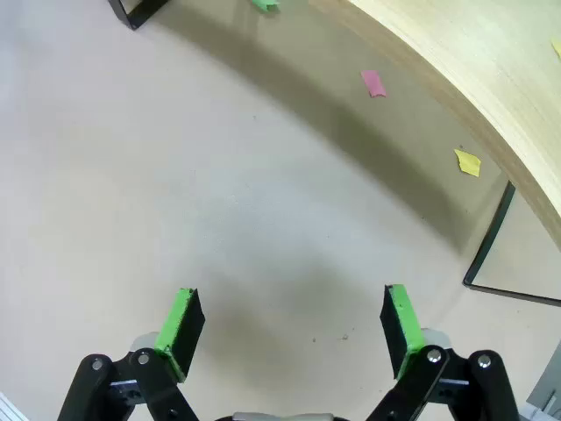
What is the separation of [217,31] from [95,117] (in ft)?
0.44

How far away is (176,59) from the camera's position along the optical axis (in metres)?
0.25

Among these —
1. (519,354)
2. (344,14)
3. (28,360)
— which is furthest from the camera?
(519,354)

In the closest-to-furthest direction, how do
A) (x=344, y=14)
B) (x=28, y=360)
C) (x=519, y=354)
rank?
1. (x=344, y=14)
2. (x=28, y=360)
3. (x=519, y=354)

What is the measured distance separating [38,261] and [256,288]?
20.2cm

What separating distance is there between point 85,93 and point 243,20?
0.16 metres

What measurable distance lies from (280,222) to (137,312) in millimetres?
140

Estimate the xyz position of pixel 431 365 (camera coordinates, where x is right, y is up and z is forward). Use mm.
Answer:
(45, -45, 80)

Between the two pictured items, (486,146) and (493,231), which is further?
(493,231)

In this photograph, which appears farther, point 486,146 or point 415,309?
point 415,309

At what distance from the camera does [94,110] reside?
0.778ft

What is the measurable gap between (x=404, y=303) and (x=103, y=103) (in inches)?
10.83

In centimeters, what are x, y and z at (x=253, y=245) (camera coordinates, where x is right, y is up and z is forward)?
(-2.1, -2.2, 24.5)

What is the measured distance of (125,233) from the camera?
0.773 ft

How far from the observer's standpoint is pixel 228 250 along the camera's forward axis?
24.3 centimetres

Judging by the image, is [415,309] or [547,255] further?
[547,255]

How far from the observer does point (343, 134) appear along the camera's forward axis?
0.26 metres

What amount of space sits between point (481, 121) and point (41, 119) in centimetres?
33.7

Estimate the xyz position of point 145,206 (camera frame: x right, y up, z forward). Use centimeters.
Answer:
(-10.9, 0.8, 23.8)

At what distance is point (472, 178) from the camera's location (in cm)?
26.8

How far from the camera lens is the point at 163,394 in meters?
0.07

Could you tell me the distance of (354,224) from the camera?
0.832 feet

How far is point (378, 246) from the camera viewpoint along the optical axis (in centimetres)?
25.5
